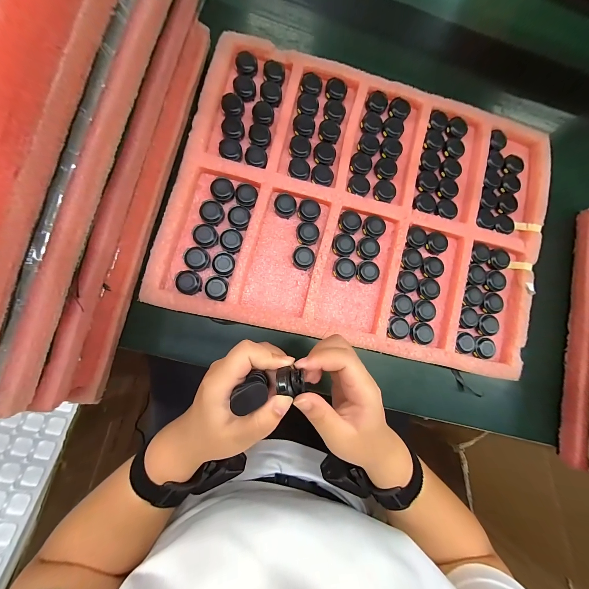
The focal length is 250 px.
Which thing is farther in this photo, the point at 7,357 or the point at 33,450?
the point at 33,450

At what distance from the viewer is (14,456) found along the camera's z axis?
493mm

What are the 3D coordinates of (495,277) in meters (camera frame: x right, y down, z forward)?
(0.280, -0.024, 0.349)

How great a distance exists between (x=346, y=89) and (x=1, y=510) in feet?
3.049

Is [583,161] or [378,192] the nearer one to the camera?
[378,192]

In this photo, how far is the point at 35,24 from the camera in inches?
5.59

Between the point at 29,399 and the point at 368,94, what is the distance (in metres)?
0.503

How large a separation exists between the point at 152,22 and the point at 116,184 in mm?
141

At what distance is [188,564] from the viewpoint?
189 mm

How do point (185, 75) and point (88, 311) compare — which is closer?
point (88, 311)

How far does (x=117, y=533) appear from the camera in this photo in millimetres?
266

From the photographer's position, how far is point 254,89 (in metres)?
0.336

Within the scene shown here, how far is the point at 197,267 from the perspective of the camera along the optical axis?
0.310 meters

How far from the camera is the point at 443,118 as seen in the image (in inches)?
14.20

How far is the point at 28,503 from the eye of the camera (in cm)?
47.4

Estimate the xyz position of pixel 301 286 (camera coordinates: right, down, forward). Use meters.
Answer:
(0.009, -0.010, 0.332)

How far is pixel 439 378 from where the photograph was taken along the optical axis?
0.356 metres

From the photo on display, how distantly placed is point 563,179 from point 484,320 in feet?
1.950

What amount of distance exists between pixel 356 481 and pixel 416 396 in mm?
144

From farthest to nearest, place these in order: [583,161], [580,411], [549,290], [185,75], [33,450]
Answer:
[583,161], [33,450], [549,290], [580,411], [185,75]

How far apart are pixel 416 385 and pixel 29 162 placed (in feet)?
1.459

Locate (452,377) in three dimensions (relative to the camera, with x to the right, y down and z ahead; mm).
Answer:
(223, 117, 354)

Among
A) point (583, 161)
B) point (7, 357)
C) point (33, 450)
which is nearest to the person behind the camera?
point (7, 357)
